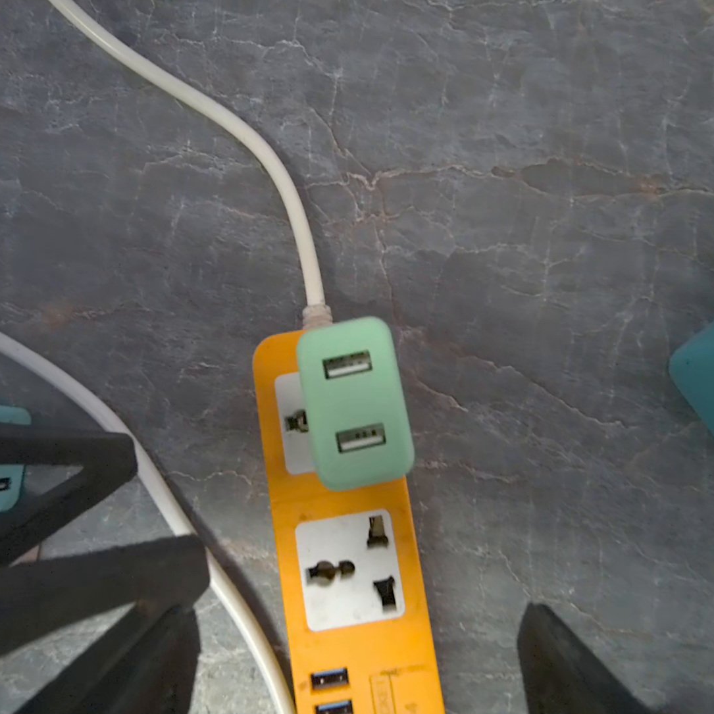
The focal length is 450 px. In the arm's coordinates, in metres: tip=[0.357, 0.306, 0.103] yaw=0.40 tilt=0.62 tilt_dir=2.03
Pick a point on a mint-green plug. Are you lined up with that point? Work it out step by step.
Mint-green plug: pixel (354, 404)
Where the gripper would land if it went straight down: (359, 562)
Offset right in the image ≈ 0.001 m
Offset up in the image ≈ 0.047 m
Image right, in the arm's axes = (cos(yaw), sin(yaw)) = (cos(0.40), sin(0.40)) = (0.921, 0.389)
Image up, in the arm's axes = (-sin(yaw), cos(yaw)) = (-0.389, 0.921)
Move = offset right · image right + offset up · image up = 0.001 · (0.921, 0.389) + 0.047 · (-0.389, 0.921) = (-0.017, 0.044) m
Goal = tip + move = (0.357, 0.306) + (-0.017, 0.044) = (0.340, 0.350) m
Distance to move = √((-0.017)² + 0.044²) = 0.047 m
Lined up (within 0.02 m)? 0.047 ≥ 0.02, so no
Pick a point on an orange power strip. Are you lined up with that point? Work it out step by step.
Orange power strip: pixel (351, 654)
Where the gripper would land if it went straight down: (359, 562)
Offset right in the image ≈ -0.003 m
Offset up in the image ≈ -0.027 m
Image right, in the arm's axes = (cos(yaw), sin(yaw)) = (cos(0.40), sin(0.40)) = (0.921, 0.389)
Image up, in the arm's axes = (-sin(yaw), cos(yaw)) = (-0.389, 0.921)
Move = offset right · image right + offset up · image up = -0.003 · (0.921, 0.389) + (-0.027) · (-0.389, 0.921) = (0.008, -0.026) m
Goal = tip + move = (0.357, 0.306) + (0.008, -0.026) = (0.365, 0.280) m
Distance to move = √(0.008² + (-0.026)²) = 0.027 m
Lined up (within 0.02 m)? 0.027 ≥ 0.02, so no
